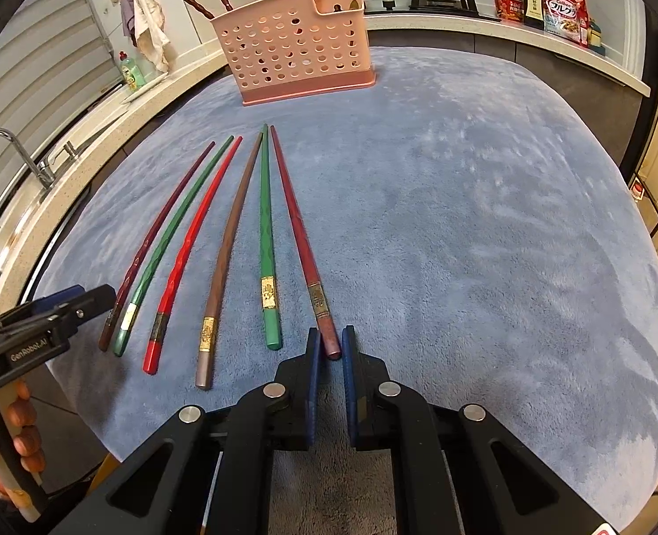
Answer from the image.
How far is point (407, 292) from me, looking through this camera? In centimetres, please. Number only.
13.1

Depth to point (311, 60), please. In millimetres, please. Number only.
258

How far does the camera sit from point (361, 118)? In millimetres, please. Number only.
234

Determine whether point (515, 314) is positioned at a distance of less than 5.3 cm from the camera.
No

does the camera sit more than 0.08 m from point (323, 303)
Yes

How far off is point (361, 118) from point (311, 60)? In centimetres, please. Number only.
11.9

